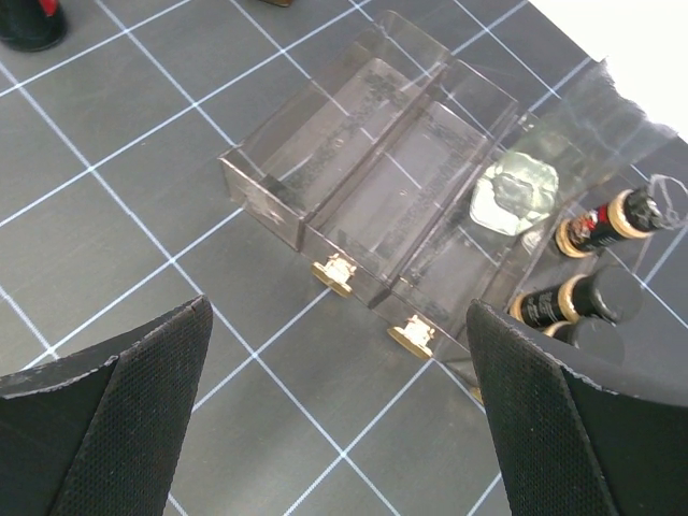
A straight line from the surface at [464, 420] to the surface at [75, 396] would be 332 millimetres long.
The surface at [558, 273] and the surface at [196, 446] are 354 millimetres apart.
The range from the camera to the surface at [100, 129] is 370 millimetres.
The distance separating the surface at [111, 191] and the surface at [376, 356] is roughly 265 millimetres.
